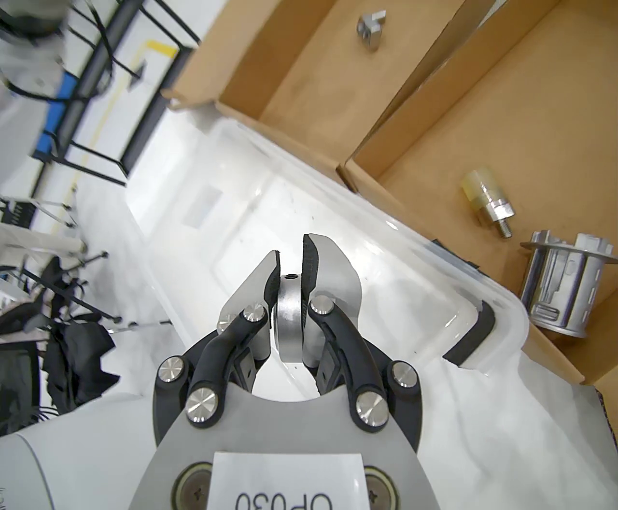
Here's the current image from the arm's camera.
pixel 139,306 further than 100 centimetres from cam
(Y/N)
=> Y
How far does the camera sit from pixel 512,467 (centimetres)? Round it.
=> approx. 16 centimetres
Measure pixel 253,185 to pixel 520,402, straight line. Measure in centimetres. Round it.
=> approx. 36 centimetres
